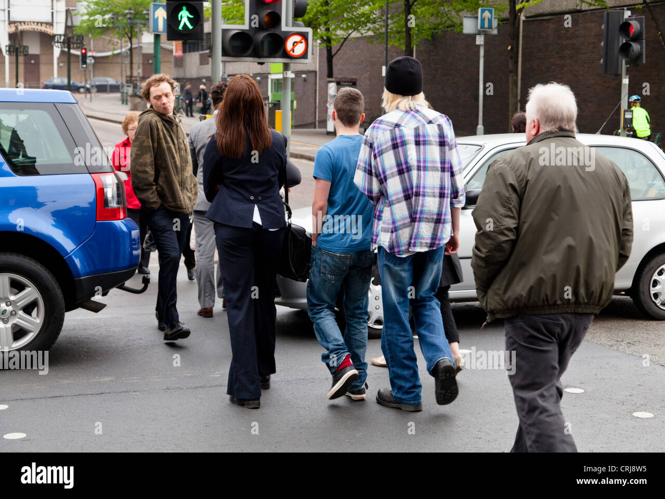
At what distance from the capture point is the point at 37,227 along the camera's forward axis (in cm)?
596

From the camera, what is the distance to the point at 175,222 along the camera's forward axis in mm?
6908

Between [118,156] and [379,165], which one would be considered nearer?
[379,165]

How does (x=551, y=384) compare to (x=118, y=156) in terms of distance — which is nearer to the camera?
(x=551, y=384)

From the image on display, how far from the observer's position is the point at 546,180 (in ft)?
11.6

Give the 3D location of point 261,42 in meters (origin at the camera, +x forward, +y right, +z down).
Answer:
(10.41, -0.84, -2.47)

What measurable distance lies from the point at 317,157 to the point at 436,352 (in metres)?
1.36

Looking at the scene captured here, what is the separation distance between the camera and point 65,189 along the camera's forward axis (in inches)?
238

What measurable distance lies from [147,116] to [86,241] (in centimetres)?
119

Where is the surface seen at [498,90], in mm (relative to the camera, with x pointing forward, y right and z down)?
(30616, 5830, -5565)

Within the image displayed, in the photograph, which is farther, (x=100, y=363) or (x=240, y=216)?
(x=100, y=363)

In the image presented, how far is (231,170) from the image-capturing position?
17.2ft

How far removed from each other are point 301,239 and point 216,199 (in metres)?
0.70

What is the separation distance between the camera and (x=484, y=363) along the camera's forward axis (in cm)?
640

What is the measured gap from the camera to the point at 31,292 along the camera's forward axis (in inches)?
238

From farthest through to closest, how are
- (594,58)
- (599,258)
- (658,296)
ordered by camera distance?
(594,58), (658,296), (599,258)

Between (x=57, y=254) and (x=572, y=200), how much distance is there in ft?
12.9

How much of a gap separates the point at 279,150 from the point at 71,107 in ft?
5.98

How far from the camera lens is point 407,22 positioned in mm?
29309

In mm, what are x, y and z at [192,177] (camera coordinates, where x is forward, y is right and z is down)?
(7232, -1156, -598)

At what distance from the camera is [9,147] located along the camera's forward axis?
19.6 feet

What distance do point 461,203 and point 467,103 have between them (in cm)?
2839
